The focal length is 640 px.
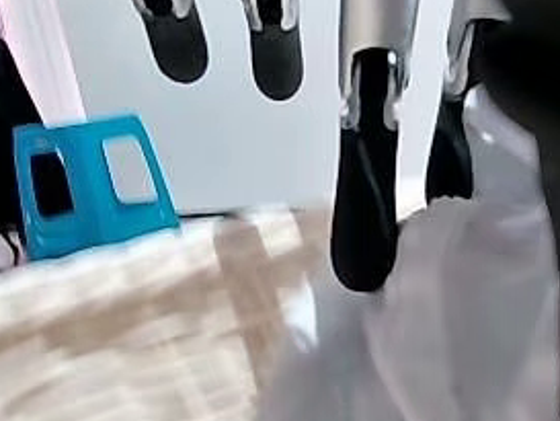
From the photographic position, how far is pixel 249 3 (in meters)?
0.15

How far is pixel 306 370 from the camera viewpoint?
13.3 cm

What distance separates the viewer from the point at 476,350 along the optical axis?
11.1 cm

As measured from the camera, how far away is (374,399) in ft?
0.40

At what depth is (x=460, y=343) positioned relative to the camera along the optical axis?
11.3 centimetres
